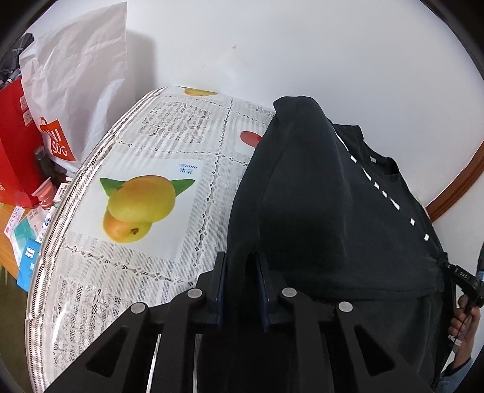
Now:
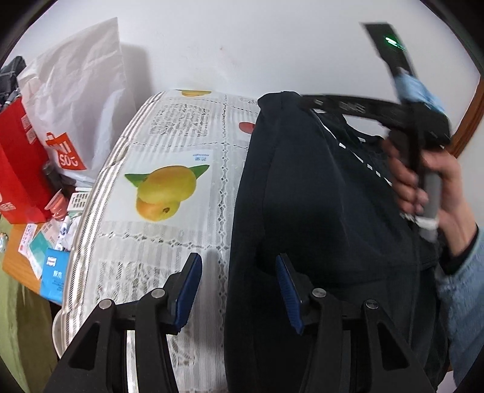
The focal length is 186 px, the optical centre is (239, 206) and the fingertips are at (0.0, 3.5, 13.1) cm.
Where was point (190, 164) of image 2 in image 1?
[173, 177]
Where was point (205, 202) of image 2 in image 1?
[183, 226]
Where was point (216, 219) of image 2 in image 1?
[193, 248]
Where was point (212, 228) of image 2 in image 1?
[186, 259]
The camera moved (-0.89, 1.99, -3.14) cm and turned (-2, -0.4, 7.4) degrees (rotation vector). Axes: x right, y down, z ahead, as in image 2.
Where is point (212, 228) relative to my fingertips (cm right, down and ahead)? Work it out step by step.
In image 1: (186, 259)
Lens distortion: too large to triangulate
Estimated depth ≈ 15.6 cm
Right of the camera = (x - centre x) · depth / focal length = (212 - 239) · 15.6 / 186 = -2.3 cm
Down from the camera = (y - centre y) · depth / focal length = (228 - 206) · 15.6 / 186 = 1.8 cm
From the fingertips = (right, down, depth) - fingertips = (-2.3, 1.8, 15.6) - (0.0, 3.5, 13.1) = (-2.3, -1.7, 2.5) cm
Would closing now pinch that exact spot? no
